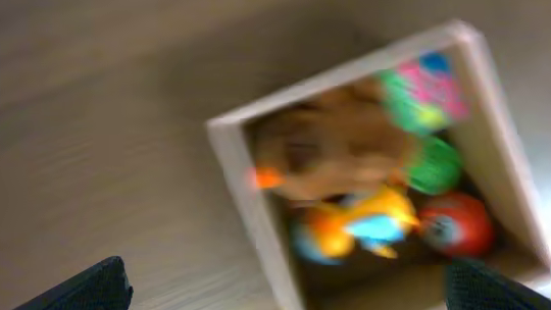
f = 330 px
In camera coordinates, the spot at 48,57 has a depth of 36.7 centimetres.
Measured from the camera, the spot at 96,10 is 36.0 centimetres away.
The spot at 545,293 lies at roughly 31.9 centimetres from the camera.
The camera sees the spot at 274,92 at a depth of 34.2 centimetres.
Straight-line distance, the spot at 545,293 to the spot at 264,66: 36.8 centimetres.
Relative to the camera, the spot at 412,34 sits at a depth of 32.6 centimetres.
The estimated depth of the spot at 187,249 from the camera is 35.6 centimetres.
The spot at 264,66 is at a depth of 34.2 centimetres.
